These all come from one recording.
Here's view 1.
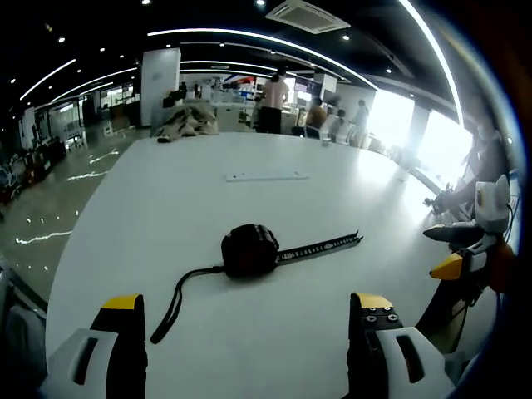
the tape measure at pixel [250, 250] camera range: 23.8 centimeters
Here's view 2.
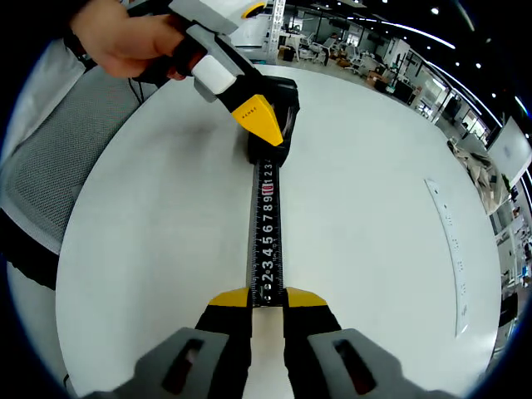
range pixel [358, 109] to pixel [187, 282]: 43.7 centimeters
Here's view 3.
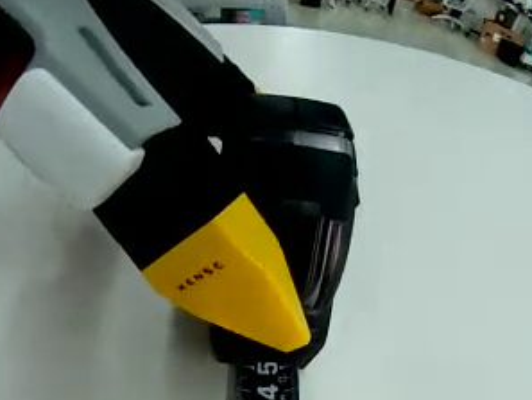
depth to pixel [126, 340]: 14.4 centimeters
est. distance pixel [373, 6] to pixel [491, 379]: 479.1 centimeters
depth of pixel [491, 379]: 13.8 centimeters
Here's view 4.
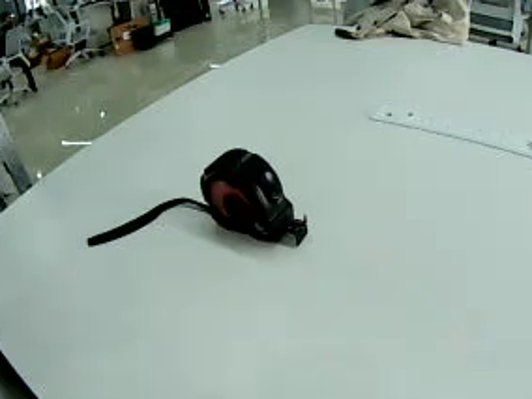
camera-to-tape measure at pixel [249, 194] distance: 37.3 centimeters
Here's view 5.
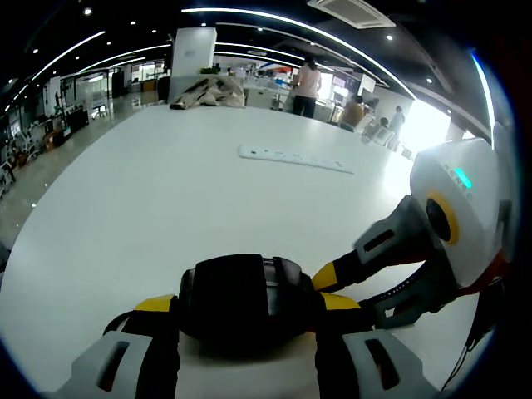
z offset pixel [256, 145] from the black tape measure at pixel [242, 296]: 33.2 centimeters
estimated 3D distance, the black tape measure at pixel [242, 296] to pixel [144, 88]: 652.1 centimeters
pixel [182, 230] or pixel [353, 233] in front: pixel [182, 230]
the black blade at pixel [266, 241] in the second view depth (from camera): 13.0 centimeters
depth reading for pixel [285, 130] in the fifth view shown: 54.5 centimeters
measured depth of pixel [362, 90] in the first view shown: 425.6 centimeters
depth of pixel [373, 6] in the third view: 406.8 centimeters
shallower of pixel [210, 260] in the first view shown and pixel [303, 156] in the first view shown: pixel [210, 260] in the first view shown
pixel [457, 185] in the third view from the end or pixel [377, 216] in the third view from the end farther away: pixel [457, 185] in the third view from the end
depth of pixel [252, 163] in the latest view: 33.1 centimeters
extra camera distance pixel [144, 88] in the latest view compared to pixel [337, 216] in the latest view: 354.6 centimeters
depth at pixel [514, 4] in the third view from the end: 354.4 centimeters
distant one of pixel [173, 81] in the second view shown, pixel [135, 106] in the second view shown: pixel [173, 81] in the second view shown
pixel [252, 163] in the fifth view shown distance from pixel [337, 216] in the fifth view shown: 18.2 centimeters
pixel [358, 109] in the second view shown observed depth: 32.0 centimeters
